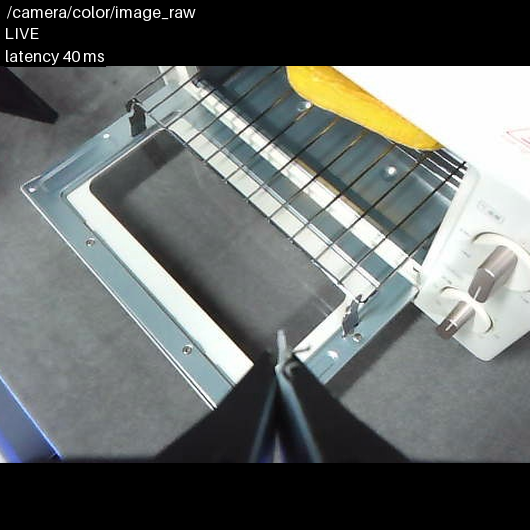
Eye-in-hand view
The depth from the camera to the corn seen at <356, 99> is 34 centimetres.
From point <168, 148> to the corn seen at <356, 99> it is 21 centimetres.
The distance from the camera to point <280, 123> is 45 centimetres.
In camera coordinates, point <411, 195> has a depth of 42 centimetres.
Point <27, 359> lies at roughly 41 centimetres from the camera.
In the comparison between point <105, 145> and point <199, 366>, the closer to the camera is point <199, 366>.
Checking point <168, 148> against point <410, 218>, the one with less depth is point <410, 218>.
